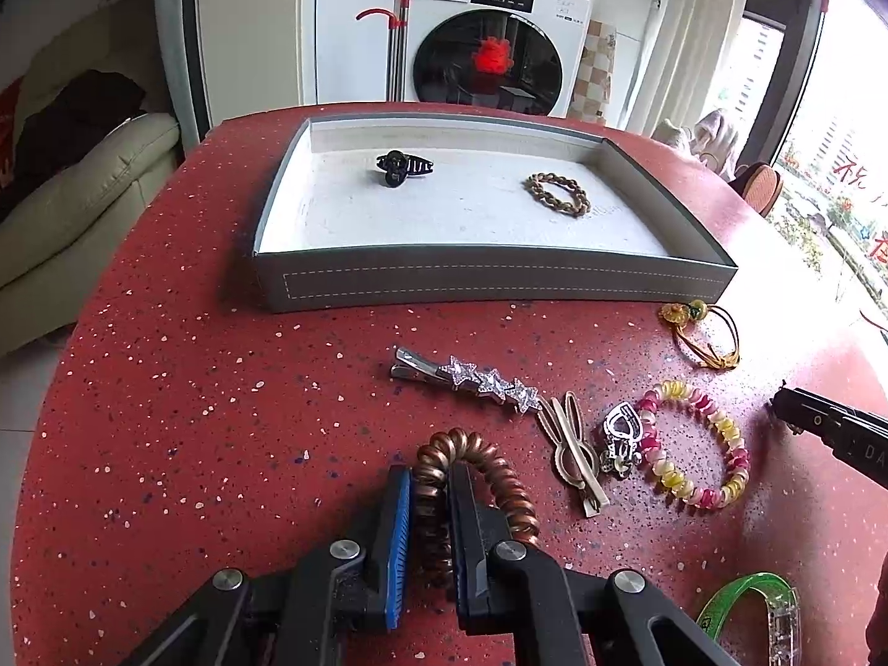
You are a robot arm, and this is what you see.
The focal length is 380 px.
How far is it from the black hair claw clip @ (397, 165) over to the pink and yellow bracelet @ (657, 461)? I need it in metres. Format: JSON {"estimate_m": 0.242}
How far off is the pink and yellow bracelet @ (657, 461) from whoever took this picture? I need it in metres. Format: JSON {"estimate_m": 0.139}
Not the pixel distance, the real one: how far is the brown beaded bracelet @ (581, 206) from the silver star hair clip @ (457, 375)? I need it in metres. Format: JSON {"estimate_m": 0.183}
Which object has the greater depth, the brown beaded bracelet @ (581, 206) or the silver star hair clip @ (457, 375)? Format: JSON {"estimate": "brown beaded bracelet"}
